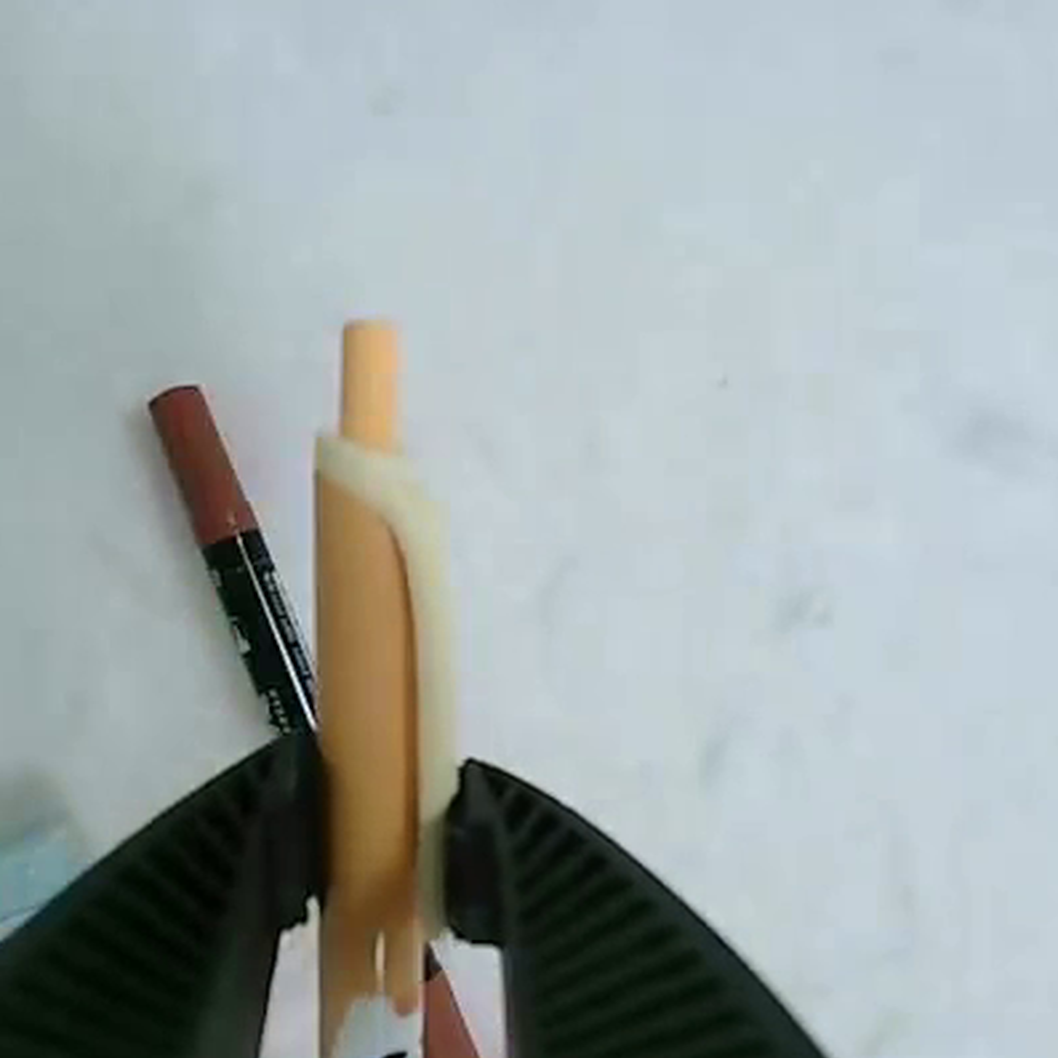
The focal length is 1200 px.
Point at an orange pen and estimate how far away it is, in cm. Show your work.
Location: (369, 560)
Opposite edges: (324, 773), (457, 772)
Span in pixels = sqrt((457 - 324)^2 + (773 - 772)^2) = 133 px
Actual span ≈ 1.4 cm
Depth = focal length * actual span / span in pixels = 1200 * 1.4 / 133 = 12.6 cm
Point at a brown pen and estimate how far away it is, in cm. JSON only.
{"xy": [235, 574], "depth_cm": 20.5}
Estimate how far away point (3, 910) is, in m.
0.199
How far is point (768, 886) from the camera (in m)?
0.215
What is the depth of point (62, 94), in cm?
20.9
